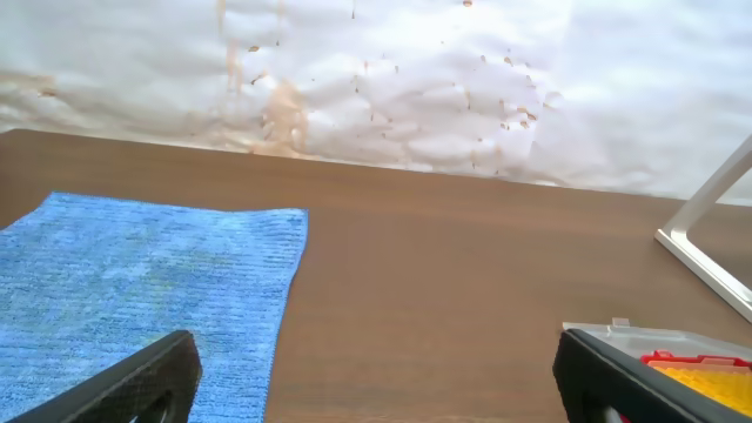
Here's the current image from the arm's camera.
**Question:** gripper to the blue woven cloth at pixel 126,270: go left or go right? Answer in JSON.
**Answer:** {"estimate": "left"}

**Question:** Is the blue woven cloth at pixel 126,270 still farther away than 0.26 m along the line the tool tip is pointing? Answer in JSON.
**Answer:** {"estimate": false}

